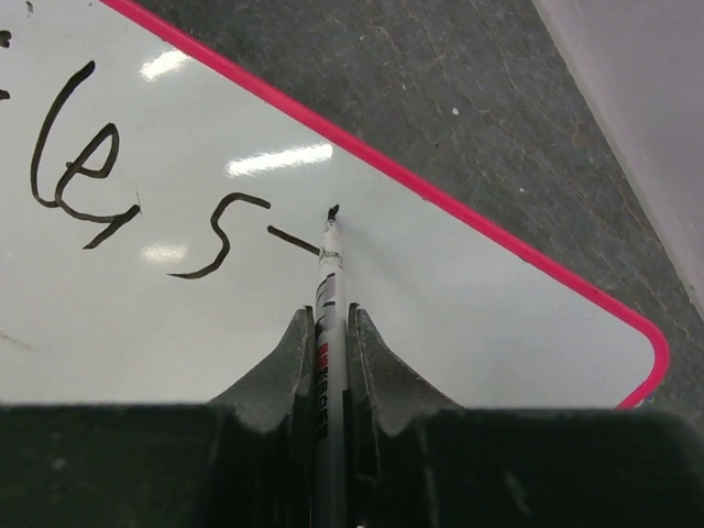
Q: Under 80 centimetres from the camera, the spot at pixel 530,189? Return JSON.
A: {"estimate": true}
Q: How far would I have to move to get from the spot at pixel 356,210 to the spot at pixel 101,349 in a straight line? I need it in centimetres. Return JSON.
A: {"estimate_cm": 14.6}
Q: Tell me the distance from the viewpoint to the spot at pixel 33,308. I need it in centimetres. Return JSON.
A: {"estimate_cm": 22.4}
